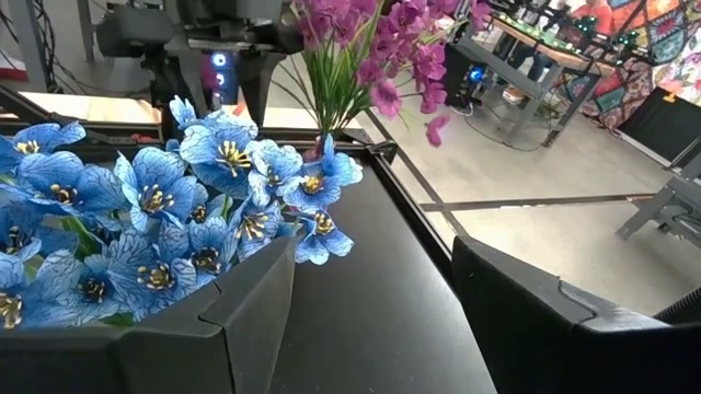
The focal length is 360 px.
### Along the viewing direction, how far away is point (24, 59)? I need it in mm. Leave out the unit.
1263

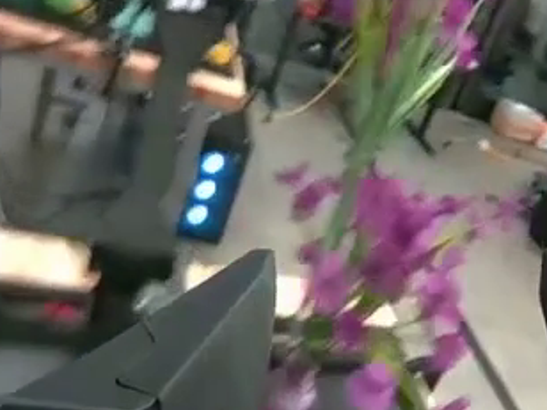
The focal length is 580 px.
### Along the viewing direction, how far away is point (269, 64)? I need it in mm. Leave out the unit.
4466

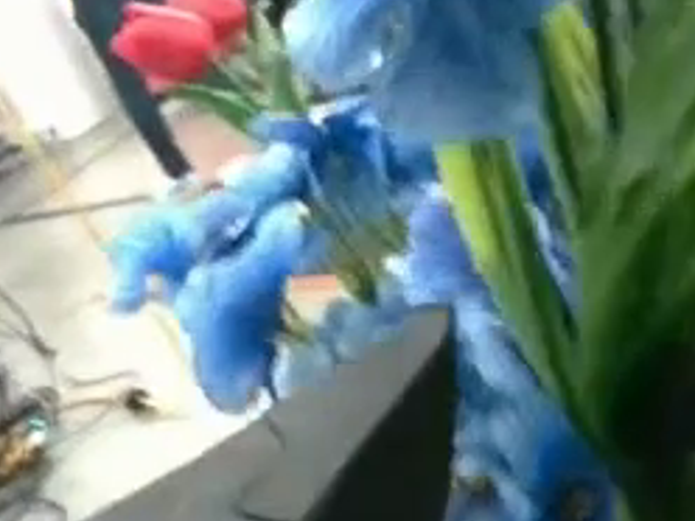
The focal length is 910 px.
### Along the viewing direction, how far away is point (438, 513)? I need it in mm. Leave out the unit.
95

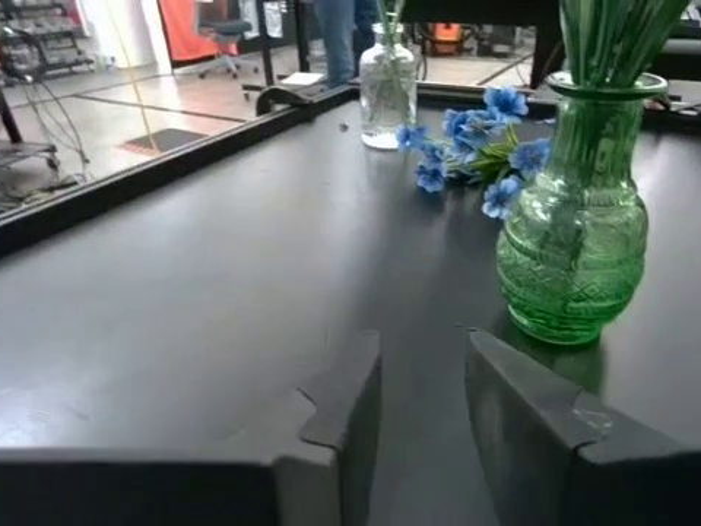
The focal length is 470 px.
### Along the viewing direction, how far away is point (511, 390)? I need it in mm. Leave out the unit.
74

